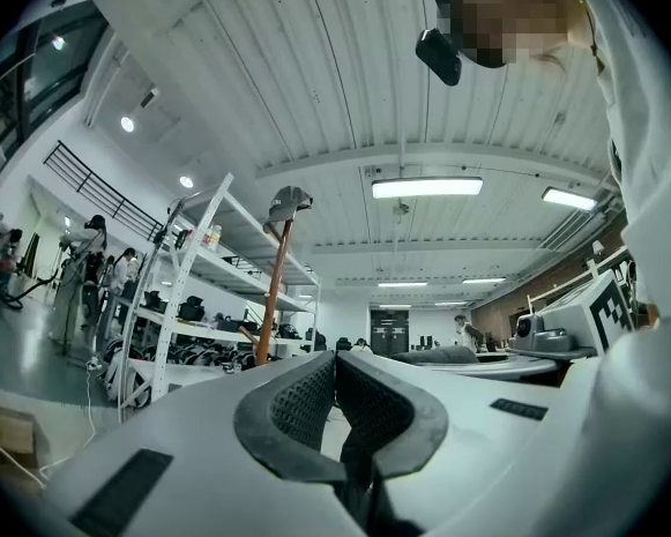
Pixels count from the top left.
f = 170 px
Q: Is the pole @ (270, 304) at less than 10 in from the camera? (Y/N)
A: N
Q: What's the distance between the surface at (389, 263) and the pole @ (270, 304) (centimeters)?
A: In the real scene, the surface at (389, 263) and the pole @ (270, 304) are separated by 385 cm, point to point.
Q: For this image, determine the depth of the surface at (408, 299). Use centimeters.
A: The distance from the camera to the surface at (408, 299) is 559 cm.
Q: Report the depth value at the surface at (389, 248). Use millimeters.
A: Seen from the camera, the surface at (389, 248) lies at a depth of 3206 mm.
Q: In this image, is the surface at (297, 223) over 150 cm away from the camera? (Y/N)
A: Y
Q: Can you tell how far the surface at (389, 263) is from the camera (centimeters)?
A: The z-distance from the camera to the surface at (389, 263) is 408 cm.
